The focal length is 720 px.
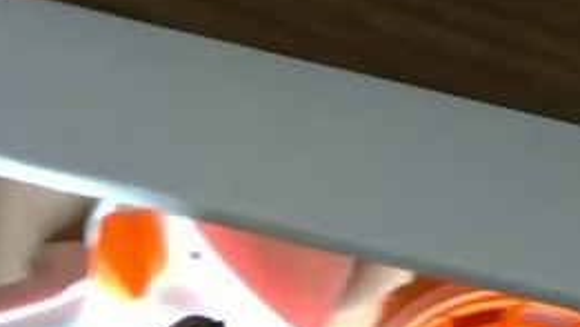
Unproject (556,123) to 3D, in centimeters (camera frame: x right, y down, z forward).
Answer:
(6.5, -1.0, 16.9)

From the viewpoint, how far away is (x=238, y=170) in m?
0.104

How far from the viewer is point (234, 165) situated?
0.345ft

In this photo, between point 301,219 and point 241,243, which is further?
point 241,243

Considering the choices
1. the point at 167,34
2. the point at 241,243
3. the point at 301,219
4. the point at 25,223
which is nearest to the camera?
the point at 301,219

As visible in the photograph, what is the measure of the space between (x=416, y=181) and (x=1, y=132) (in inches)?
2.26

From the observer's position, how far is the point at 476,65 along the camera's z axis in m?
0.174

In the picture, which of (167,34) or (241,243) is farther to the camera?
(167,34)

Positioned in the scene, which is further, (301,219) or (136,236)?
(136,236)

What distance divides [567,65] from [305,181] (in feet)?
0.314

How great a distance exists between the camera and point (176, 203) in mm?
92

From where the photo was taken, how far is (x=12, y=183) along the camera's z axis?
211 millimetres

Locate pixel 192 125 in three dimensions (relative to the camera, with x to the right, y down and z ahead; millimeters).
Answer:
(-14, -6, 118)

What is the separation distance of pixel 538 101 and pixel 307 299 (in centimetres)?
7.4

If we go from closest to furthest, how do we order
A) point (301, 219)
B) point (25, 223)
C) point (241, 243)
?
point (301, 219) < point (241, 243) < point (25, 223)

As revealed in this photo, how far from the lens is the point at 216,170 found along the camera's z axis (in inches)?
4.02

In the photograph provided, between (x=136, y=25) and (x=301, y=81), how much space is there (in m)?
0.047

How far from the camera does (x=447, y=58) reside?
6.89 inches

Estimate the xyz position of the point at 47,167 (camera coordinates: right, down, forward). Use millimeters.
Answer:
(-28, 0, 94)

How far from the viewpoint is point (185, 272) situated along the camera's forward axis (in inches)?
6.07

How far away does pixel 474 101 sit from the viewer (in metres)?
0.177

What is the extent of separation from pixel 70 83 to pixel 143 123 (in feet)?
0.069

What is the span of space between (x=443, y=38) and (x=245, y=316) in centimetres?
8.0
